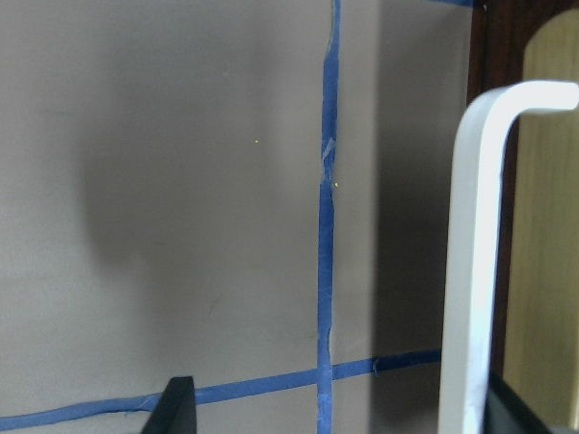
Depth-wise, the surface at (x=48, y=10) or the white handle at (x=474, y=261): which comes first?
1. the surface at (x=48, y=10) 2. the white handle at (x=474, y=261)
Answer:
2
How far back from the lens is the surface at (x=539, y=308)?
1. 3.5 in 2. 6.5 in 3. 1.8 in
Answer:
2
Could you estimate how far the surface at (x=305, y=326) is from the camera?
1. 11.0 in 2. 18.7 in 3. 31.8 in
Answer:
1
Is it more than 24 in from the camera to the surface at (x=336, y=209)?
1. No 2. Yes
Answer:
1
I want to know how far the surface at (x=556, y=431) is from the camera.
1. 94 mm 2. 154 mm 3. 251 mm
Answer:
2
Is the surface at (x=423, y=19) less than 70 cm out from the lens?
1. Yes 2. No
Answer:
1
